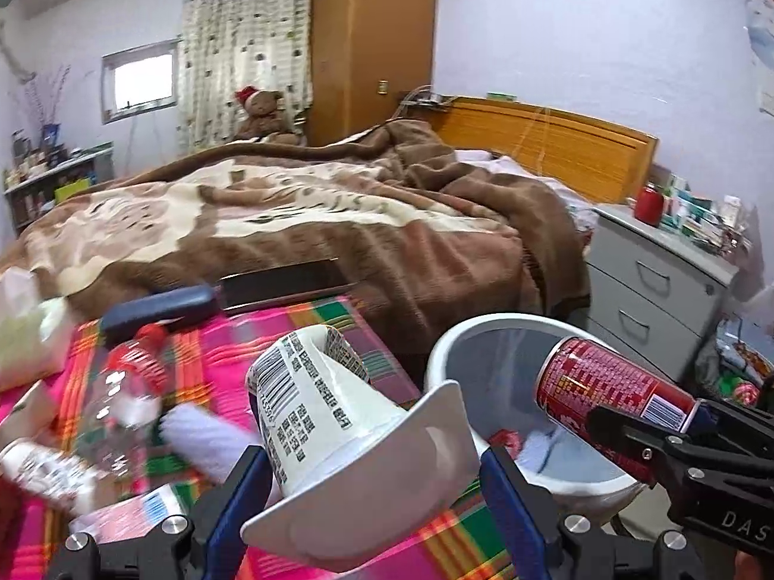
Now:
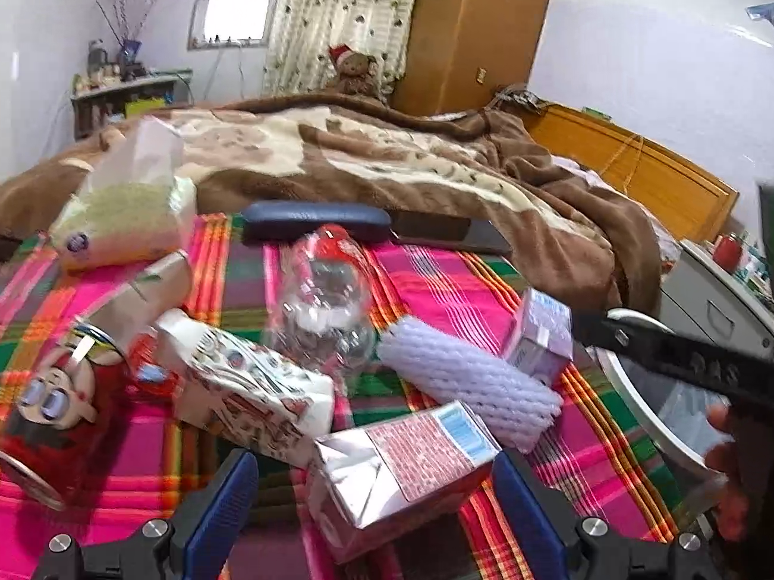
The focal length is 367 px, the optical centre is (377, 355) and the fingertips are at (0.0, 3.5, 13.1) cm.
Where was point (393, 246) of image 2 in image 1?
[220, 320]
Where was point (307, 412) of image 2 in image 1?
[76, 500]
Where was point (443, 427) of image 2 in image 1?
[144, 506]
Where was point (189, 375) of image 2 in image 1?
[19, 483]
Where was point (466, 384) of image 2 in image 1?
[214, 460]
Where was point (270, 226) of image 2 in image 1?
[120, 328]
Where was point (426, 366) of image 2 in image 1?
[189, 447]
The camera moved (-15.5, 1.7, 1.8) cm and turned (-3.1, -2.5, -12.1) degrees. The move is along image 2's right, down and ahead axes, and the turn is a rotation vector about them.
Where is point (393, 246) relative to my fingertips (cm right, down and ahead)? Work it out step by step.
In image 1: (220, 320)
Lens distortion: too large to triangulate
Depth by eye ≈ 35.6 cm
Right of the camera ≈ 1.5 cm
Down from the camera ≈ -10.9 cm
From the fingertips = (right, down, depth) - fingertips = (1.5, -10.9, 35.6) - (0.0, 3.5, 13.1) = (1.5, -14.4, 22.5) cm
Between the fingers? no
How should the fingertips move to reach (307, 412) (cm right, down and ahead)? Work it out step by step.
In image 1: (76, 500)
Lens distortion: too large to triangulate
Depth by eye ≈ 13.9 cm
Right of the camera = (x - centre x) × depth / focal length = (307 - 377) × 13.9 / 367 = -2.7 cm
Down from the camera = (y - centre y) × depth / focal length = (412 - 355) × 13.9 / 367 = 2.2 cm
From the fingertips = (right, down, depth) - fingertips = (-2.7, 2.2, 13.9) - (0.0, 3.5, 13.1) = (-2.7, -1.3, 0.8) cm
Between the fingers? maybe
